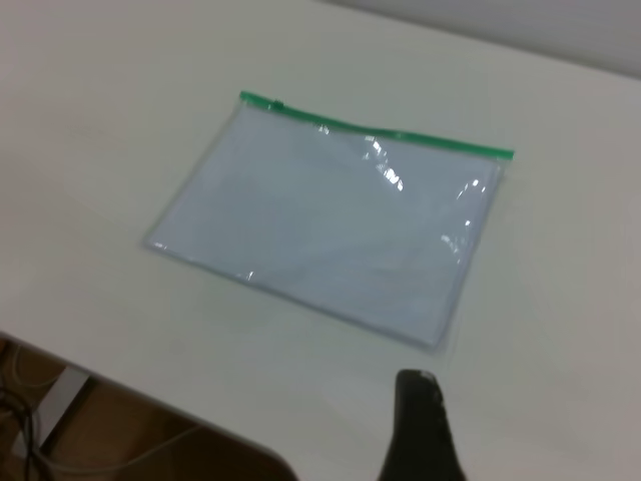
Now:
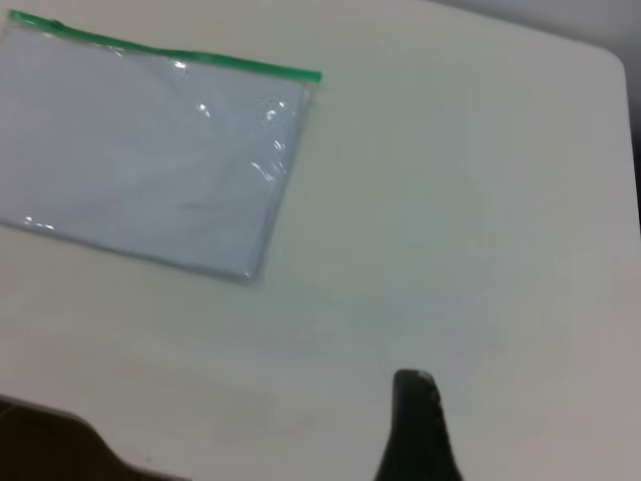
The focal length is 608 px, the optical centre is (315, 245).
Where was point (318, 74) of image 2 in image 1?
[511, 153]
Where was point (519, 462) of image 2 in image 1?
out of view
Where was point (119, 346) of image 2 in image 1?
[315, 396]
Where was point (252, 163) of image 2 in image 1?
[442, 236]
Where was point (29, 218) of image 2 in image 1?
[250, 275]
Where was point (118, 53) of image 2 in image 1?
[327, 131]
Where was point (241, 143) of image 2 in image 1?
[433, 217]
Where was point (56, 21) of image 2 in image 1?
[278, 101]
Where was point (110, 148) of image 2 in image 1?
[316, 216]
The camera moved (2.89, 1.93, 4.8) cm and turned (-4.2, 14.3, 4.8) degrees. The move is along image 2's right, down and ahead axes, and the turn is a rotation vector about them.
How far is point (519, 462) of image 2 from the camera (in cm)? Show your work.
Match in image 1: out of view, so can't triangulate
Depth ≈ 46.3 cm
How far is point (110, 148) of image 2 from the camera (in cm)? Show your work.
Match in image 1: (316, 216)
Lens distortion: small
Without the rotation = (316, 216) rotated by (4.2, -14.3, -4.8) degrees = (156, 176)
Disparity in x = 156 - 110 = 46 px
Pixels from centre = 156 - 315 = -159 px
Depth = (focal length * move right - pixels from centre * move ahead) / disparity = (608 * 2.89 - (-159) * 4.8) / 46 = (1757.12 - (-763.2)) / 46 = 2520.32 / 46 = 54.8 cm
